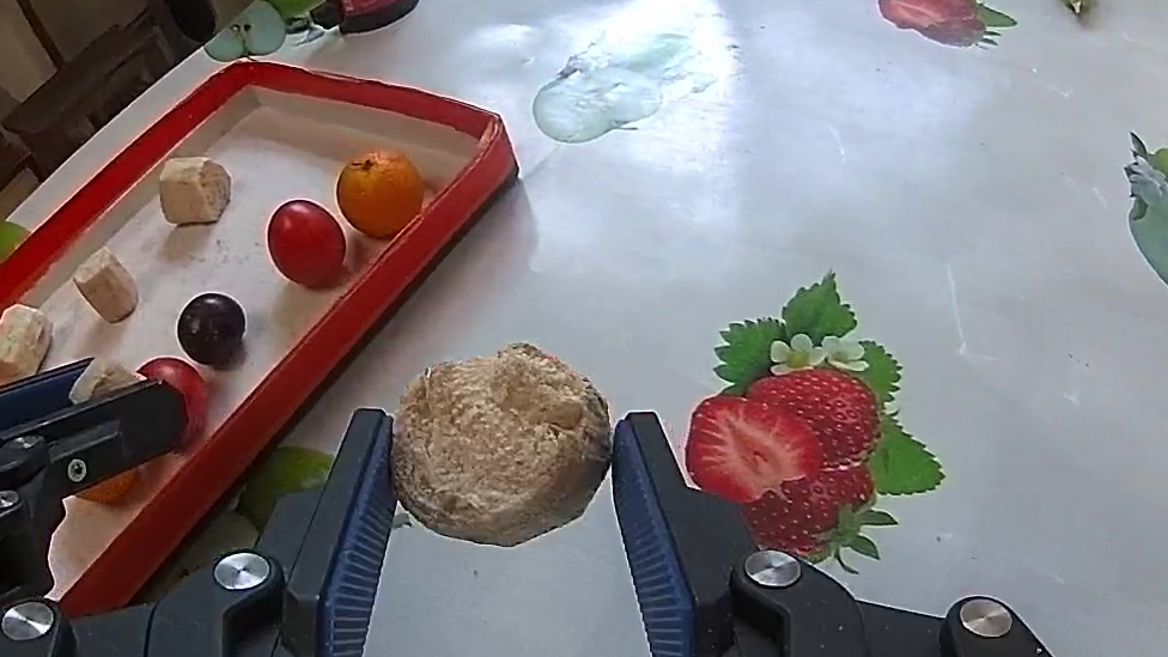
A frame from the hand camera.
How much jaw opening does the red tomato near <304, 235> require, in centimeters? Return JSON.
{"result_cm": 3.0}
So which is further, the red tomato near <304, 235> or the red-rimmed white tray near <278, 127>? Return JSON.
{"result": "red-rimmed white tray"}
